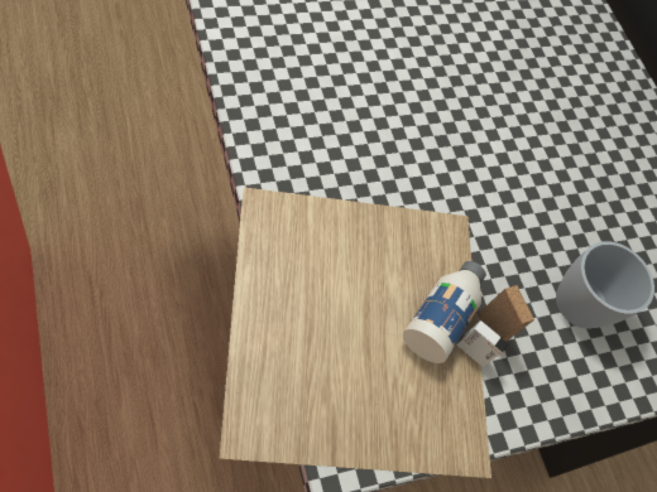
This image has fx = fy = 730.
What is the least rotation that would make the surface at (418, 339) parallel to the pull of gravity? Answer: ~0 degrees
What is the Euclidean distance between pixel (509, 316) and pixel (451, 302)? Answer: ~0.065 metres
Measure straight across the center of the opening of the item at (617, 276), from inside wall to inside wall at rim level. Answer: ~0.082 metres
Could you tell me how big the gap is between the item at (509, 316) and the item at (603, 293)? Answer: ~0.080 metres
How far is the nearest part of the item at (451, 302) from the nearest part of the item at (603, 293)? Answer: ~0.096 metres
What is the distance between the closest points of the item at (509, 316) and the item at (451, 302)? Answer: ~0.007 metres
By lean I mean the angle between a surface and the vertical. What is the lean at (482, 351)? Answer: ~0 degrees
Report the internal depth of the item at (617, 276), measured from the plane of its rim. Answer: ~0.078 metres
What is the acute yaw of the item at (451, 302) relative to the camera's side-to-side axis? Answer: ~55 degrees
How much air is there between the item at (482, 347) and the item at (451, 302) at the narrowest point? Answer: ~0.005 metres
